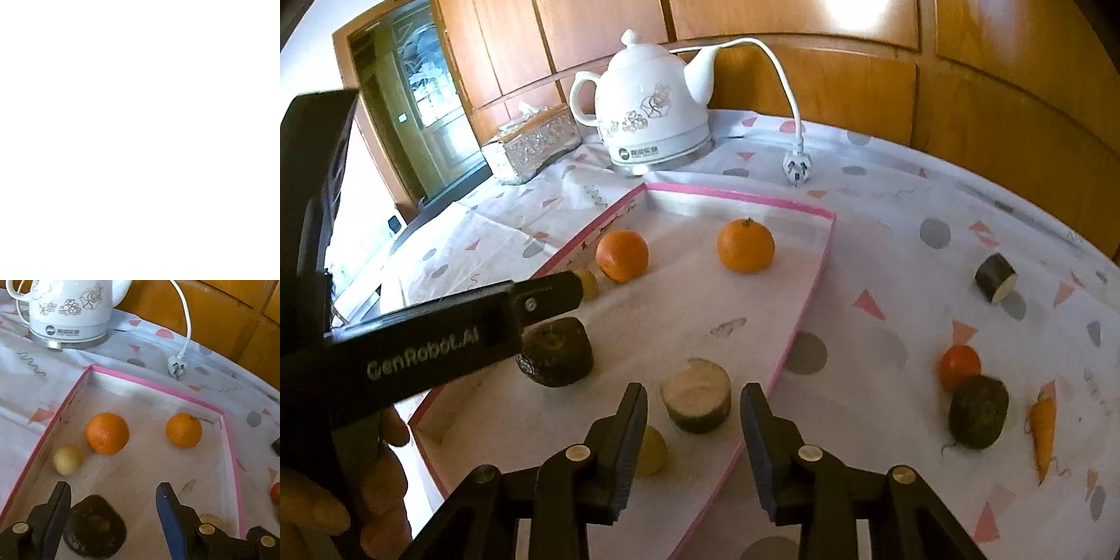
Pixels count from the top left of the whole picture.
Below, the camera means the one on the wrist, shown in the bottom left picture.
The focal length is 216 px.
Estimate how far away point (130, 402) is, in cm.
26.7
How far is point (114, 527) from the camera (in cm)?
14.0
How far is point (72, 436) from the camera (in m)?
0.213
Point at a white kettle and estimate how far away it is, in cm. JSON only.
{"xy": [72, 297], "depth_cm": 27.1}
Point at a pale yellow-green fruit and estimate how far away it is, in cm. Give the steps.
Position in the image: (66, 459)
Edge pixels: (54, 468), (81, 450)
Size in the image = √((81 − 54)² + (468 − 450)²) = 32 px
Physical size ≈ 2.7 cm
Distance from the camera = focal length × physical size ÷ size in the image = 216 × 2.7 ÷ 32 = 18.2 cm
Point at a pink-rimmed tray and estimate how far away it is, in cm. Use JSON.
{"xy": [58, 413], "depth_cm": 19.6}
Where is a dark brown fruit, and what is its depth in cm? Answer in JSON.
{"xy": [95, 526], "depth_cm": 13.4}
